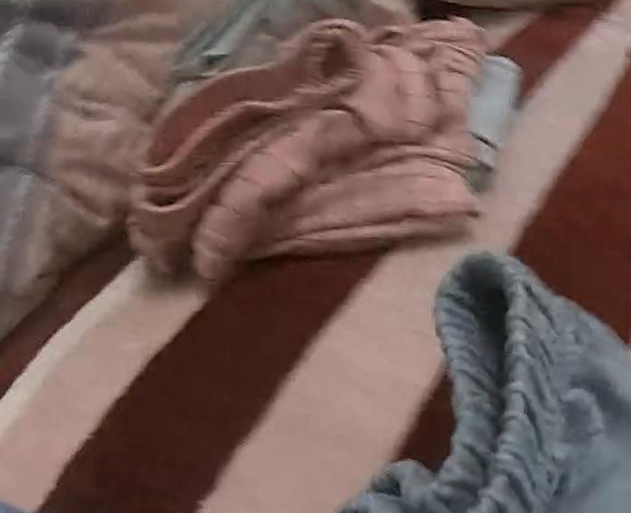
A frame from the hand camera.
Prompt: how far away is the folded pink garment at (316,159) from the camera in this shot
Roughly is fine. Answer in a sentence.
Response: It's 293 millimeters away.

Prompt: Which one's nearer, point (204,478) or point (531,258)? Answer in a sentence.
Response: It looks like point (204,478) is nearer.

Prompt: Camera-to-point (85,302) range? Roughly is fine. Answer in a sentence.
Response: It's roughly 319 millimeters from the lens.

Prompt: So how far away from us is point (568,269) in this picture? Roughly is fine. Answer in a sentence.
Response: The camera is 269 millimeters from point (568,269).

Prompt: Is point (246,422) less than 100 millimeters away from where the picture was taken? Answer yes or no.
Response: no

Prompt: How far from the camera would you say point (366,340) is? Roughly is fine. Answer in a sentence.
Response: Its depth is about 252 millimeters.

Prompt: Where along the depth axis is point (284,259), counting from the camera? Roughly is fine. Tell me briefly.
Response: Somewhere near 307 millimeters.

